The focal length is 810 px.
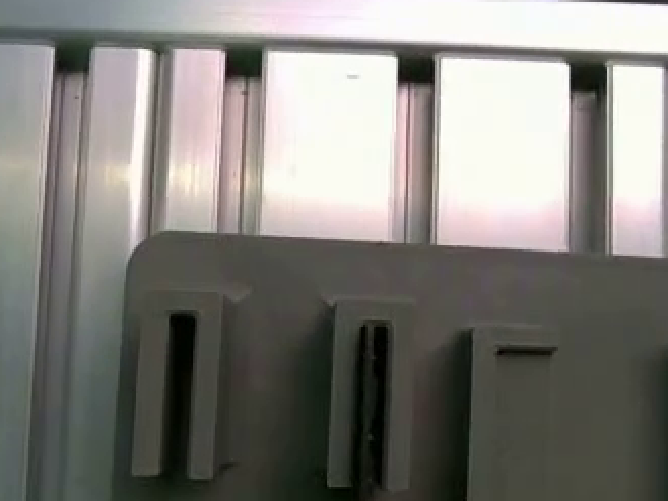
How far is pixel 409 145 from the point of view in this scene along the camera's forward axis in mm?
186

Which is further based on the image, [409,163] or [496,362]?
[409,163]

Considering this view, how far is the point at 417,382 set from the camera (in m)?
0.171

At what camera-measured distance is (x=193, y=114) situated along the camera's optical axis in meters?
0.182

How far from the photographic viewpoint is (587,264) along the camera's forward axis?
177mm

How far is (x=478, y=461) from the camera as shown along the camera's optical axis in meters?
0.160

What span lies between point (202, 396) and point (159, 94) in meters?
0.074

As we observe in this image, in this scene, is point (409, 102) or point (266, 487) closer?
point (266, 487)

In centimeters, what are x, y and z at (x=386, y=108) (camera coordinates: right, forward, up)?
(1.2, 18.5, 3.2)

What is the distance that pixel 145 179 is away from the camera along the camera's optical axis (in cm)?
18.0

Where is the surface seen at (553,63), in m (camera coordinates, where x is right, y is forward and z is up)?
(0.050, 0.189, 0.042)

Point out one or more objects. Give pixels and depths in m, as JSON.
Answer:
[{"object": "slotted post", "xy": [175, 396], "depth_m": 0.151}]

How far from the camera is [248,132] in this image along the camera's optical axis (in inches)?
7.27

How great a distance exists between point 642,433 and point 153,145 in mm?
125

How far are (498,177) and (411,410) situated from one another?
0.199 ft

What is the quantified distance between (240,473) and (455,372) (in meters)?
0.051

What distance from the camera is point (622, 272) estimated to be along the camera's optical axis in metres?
0.177
